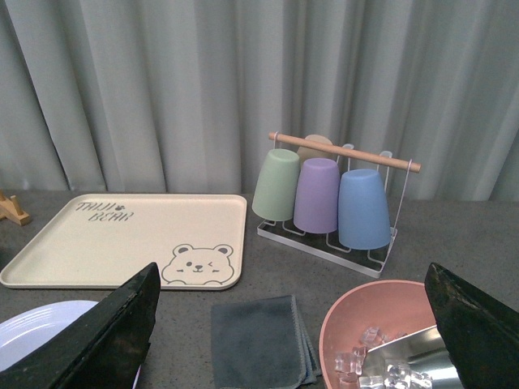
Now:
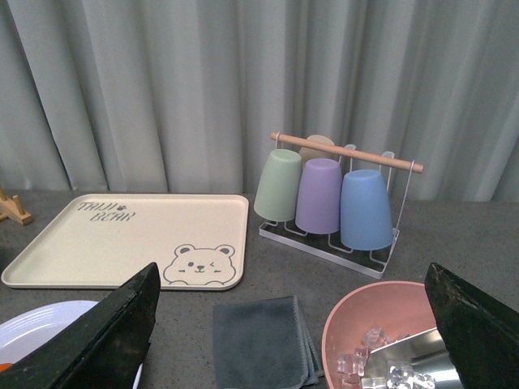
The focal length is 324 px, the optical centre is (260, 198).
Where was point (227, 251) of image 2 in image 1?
[225, 251]
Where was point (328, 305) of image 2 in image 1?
[326, 305]
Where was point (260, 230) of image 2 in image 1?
[258, 230]
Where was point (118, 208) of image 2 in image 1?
[117, 208]
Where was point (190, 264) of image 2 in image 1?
[189, 264]
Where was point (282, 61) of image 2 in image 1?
[280, 61]
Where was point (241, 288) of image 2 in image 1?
[239, 288]
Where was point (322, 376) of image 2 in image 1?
[320, 375]
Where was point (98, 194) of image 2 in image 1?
[96, 194]
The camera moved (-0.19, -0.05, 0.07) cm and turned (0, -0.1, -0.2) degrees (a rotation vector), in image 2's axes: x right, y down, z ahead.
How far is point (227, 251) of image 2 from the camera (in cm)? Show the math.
In image 1: (225, 251)
Lens distortion: small
Corrected for the turn = (225, 251) rotated by (0, 0.1, 0.2) degrees = (225, 251)
Disparity in x = 225 - 227 = -2 px, too small to triangulate
Depth ≈ 56.7 cm
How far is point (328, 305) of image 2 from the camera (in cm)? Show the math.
In image 1: (326, 305)
Lens distortion: small
Corrected for the turn = (326, 305) rotated by (0, 0.1, 0.2) degrees = (326, 305)
Disparity in x = 326 - 328 = -2 px, too small to triangulate
Depth ≈ 46.6 cm
